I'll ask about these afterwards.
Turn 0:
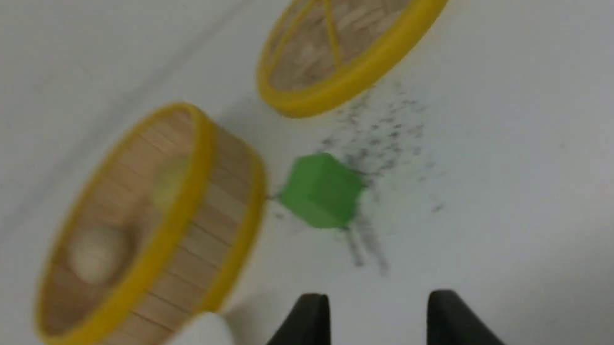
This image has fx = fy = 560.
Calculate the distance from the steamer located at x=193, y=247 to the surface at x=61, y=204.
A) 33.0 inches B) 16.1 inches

B

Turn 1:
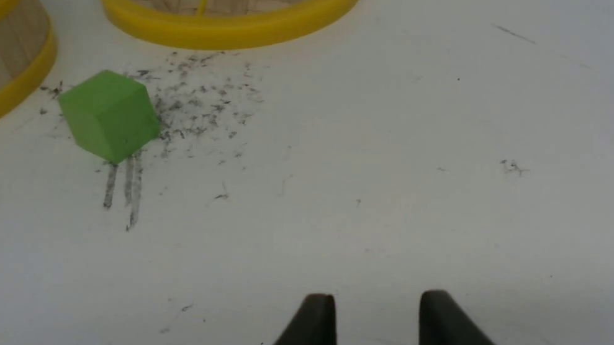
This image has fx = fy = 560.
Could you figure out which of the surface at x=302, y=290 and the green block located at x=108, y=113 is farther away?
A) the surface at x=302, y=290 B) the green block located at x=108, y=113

B

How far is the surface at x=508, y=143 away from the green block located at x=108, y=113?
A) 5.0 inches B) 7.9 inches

B

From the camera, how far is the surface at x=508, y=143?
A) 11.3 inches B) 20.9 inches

A

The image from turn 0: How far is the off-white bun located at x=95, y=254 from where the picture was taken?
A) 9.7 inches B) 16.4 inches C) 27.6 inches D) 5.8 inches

B

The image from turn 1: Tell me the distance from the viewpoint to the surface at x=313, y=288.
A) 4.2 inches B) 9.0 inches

B

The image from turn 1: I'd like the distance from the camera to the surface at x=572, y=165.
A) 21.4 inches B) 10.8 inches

B

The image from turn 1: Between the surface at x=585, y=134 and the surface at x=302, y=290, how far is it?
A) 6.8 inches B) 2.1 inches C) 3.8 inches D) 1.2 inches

A

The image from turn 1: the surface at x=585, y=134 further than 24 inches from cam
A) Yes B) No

B

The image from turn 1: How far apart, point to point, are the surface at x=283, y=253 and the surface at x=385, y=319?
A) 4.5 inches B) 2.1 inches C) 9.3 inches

B

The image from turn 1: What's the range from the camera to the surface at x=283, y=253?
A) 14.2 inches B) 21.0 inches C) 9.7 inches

C

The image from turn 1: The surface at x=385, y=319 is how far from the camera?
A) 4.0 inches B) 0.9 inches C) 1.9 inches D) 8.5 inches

D

